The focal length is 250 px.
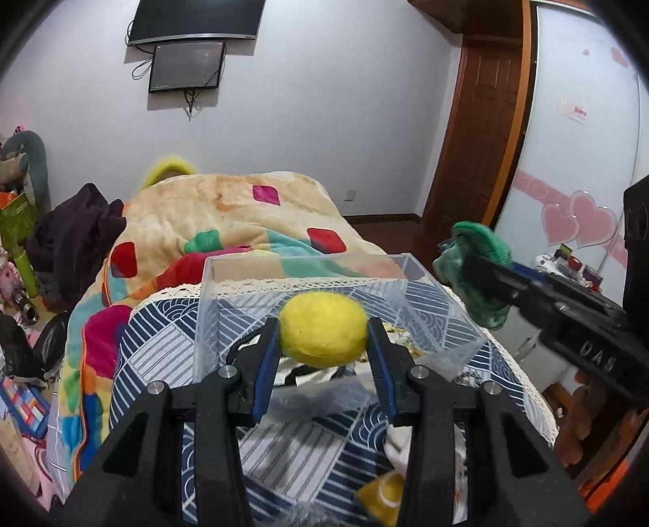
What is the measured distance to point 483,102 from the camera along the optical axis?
141.6cm

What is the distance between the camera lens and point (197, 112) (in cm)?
107.2

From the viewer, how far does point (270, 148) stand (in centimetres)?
141.6

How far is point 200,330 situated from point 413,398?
0.155 metres

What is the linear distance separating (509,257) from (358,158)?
180.2cm

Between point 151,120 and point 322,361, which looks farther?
point 151,120

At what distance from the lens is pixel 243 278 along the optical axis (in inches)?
11.41

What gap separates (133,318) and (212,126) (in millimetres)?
1311

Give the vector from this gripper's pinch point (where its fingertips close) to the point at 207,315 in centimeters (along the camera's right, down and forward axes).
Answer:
(-10.0, 1.1, 6.1)

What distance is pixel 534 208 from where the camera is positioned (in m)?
0.894

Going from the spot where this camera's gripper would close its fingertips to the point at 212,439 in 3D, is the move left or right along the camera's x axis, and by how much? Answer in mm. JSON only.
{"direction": "left", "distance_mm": 29}

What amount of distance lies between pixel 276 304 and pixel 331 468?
0.205 m

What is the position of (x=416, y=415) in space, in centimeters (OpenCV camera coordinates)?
(2.8, 4.7, 6.2)

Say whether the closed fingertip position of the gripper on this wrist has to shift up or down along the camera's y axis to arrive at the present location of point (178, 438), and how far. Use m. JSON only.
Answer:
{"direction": "down", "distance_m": 0.022}

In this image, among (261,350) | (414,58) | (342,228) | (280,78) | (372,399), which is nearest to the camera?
(261,350)

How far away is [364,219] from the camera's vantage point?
2.114 metres

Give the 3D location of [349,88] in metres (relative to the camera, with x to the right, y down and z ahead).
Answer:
(0.163, -1.169, 1.376)

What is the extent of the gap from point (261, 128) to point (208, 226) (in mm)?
1038

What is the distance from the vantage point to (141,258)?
471 mm

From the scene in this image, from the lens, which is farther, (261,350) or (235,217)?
(235,217)

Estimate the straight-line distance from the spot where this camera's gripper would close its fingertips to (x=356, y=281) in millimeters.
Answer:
225

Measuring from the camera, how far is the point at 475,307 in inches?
5.07

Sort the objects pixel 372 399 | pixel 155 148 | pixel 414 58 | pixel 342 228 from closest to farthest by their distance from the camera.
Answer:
pixel 372 399, pixel 342 228, pixel 155 148, pixel 414 58

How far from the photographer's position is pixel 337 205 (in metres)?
1.919

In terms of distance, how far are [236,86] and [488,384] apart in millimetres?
1551

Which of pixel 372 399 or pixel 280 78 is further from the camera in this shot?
pixel 280 78

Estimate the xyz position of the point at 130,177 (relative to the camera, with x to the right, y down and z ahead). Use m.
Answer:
(-1.130, -0.490, 1.059)
